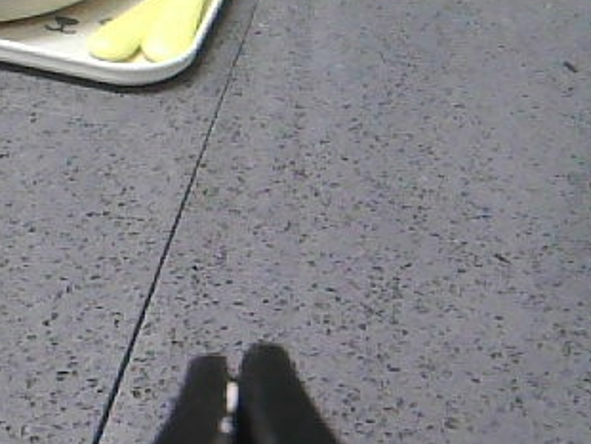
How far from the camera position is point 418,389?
1.013ft

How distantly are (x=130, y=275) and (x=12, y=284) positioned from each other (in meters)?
0.04

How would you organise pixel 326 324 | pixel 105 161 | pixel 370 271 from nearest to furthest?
pixel 326 324 → pixel 370 271 → pixel 105 161

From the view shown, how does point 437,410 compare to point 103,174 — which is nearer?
point 437,410

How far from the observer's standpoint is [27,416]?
276mm

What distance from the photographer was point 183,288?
32.7 cm

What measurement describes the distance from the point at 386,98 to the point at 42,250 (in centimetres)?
19.3

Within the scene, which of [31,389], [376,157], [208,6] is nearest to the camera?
[31,389]

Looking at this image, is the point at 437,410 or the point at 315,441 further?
the point at 437,410

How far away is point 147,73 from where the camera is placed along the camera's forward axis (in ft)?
1.36

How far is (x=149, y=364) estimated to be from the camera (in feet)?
0.98

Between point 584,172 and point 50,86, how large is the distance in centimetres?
24.1

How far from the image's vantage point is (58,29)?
45.0 centimetres

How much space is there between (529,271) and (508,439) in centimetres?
8.5

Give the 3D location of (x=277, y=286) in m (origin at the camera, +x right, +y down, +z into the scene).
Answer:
(-0.007, 0.023, 0.336)

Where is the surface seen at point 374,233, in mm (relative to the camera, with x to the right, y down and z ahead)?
(31, 4, 369)

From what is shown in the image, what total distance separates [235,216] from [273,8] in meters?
0.19

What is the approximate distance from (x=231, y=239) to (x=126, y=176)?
5.4cm

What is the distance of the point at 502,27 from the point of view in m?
0.53

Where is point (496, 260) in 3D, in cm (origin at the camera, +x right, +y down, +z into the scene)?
(7.7, 1.4, 36.7)

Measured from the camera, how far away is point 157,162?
0.38 metres

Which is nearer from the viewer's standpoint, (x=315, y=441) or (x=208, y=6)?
(x=315, y=441)

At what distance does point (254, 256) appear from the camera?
1.137 ft
